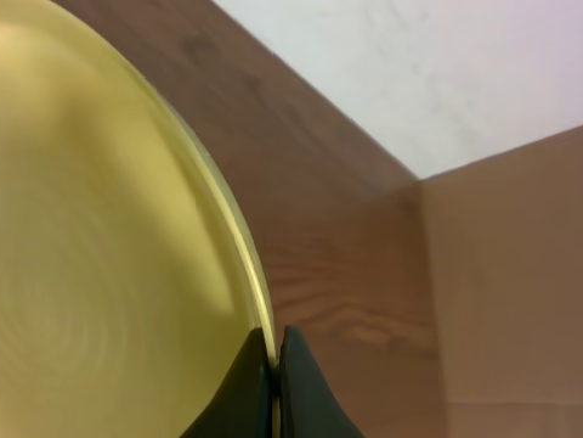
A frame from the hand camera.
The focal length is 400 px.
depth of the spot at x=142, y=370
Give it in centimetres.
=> It's roughly 12.0cm from the lens.
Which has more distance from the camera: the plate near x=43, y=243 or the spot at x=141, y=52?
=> Looks like the spot at x=141, y=52.
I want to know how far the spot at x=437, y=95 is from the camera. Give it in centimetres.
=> It's 61.4cm away.
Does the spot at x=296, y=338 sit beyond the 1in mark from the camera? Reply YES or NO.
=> YES
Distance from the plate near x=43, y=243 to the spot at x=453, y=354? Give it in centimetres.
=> I'd say 71.0cm.
